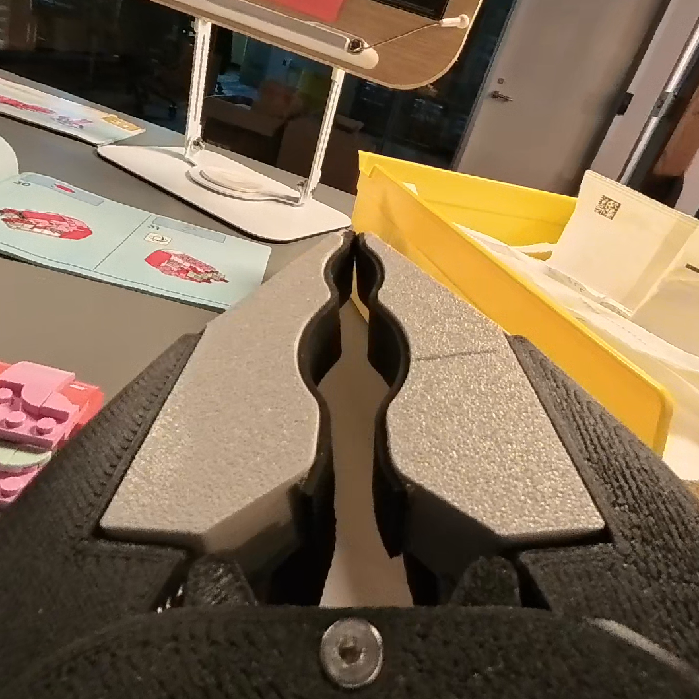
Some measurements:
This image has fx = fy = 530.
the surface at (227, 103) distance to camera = 285.8 centimeters
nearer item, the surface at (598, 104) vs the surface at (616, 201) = the surface at (616, 201)
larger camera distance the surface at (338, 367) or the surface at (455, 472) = the surface at (338, 367)
